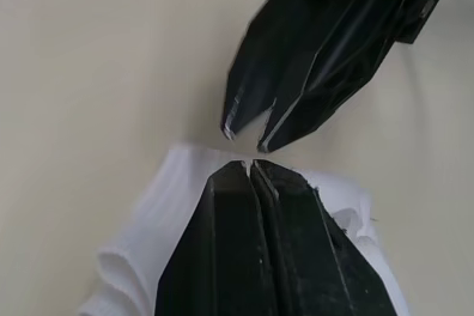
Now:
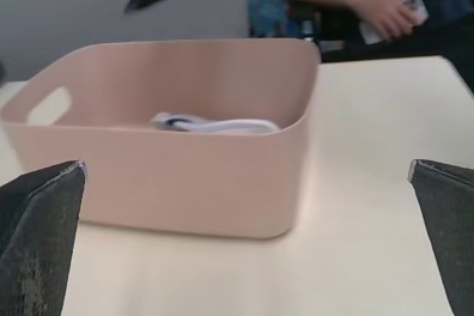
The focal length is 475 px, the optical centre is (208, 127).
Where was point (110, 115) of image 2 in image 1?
out of view
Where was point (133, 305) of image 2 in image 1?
[62, 1]
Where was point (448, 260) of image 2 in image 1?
on the gripper
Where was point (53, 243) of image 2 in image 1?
on the gripper
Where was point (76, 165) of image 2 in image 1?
on the gripper
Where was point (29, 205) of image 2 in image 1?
on the gripper
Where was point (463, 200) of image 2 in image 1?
on the gripper
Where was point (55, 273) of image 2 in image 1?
on the gripper
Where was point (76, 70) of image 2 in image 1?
out of view
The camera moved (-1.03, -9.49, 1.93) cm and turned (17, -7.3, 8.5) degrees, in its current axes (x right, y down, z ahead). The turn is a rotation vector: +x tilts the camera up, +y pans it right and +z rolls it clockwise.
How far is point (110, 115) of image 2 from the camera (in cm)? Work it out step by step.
Same point in image 1: out of view, so can't triangulate
Depth by eye ≈ 49.8 cm
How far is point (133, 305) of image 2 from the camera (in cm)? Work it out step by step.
Same point in image 1: (62, 1)
Lens distortion: small
Without the rotation = (62, 1) rotated by (-17, 7.3, -8.5) degrees = (123, 163)
Shift in y = 163 − 305 = -142 px
Pixels from centre = 163 − 127 = 36 px
Depth = (focal length × move down − pixels from centre × move ahead) ÷ shift = (475 × (-9.49) − 36 × 1.93) ÷ (-142) = (-4507.75 − 69.48) ÷ (-142) = -4577.23 ÷ (-142) = 32.2 cm
